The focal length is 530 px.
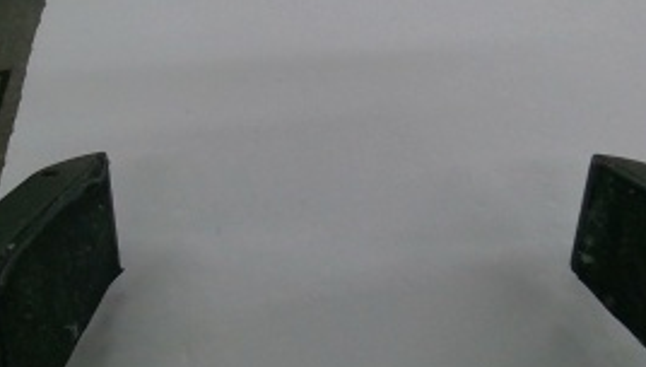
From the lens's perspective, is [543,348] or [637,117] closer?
[543,348]

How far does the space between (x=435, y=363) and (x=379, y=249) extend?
3.0 cm

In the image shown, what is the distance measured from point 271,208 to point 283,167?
0.01 m

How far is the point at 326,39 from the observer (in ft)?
0.56

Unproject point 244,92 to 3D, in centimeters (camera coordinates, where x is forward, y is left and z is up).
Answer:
(16.1, 2.5, 2.8)

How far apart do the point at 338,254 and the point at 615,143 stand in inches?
3.38

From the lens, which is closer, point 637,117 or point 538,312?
point 538,312

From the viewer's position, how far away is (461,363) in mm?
125

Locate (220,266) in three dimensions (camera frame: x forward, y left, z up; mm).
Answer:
(135, 27, -21)

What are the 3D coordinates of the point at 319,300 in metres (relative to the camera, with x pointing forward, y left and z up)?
(0.131, 0.001, -0.029)

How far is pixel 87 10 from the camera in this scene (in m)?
0.18

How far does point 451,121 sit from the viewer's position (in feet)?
0.51

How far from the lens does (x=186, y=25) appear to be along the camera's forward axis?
0.17 metres

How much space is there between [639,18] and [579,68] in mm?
32

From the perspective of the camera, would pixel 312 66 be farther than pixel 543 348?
Yes

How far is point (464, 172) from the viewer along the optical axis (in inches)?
5.86

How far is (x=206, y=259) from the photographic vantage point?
0.445ft

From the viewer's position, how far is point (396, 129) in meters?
0.15

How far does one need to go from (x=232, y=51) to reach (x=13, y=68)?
119.3 cm

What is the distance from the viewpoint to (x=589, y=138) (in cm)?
15.4

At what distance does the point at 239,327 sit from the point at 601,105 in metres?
0.12
